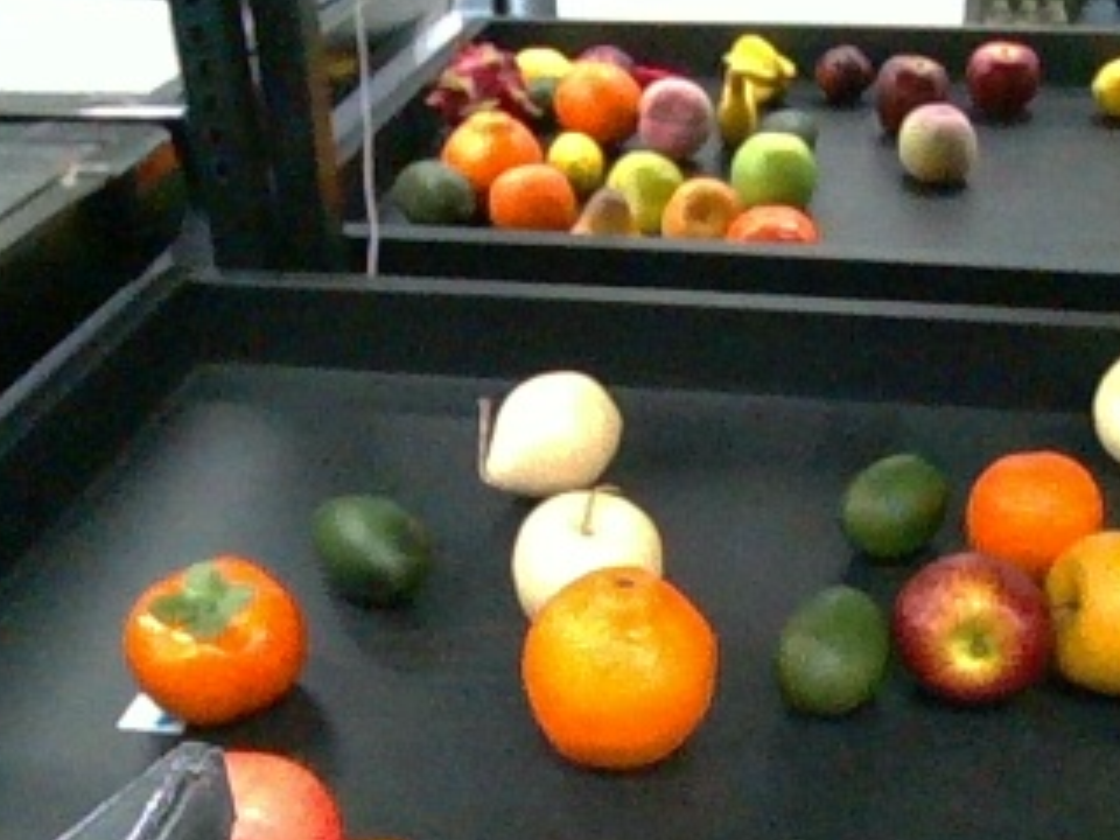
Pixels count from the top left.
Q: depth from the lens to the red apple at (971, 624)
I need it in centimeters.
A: 72.6cm
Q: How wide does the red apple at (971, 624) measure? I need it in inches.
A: 3.2in
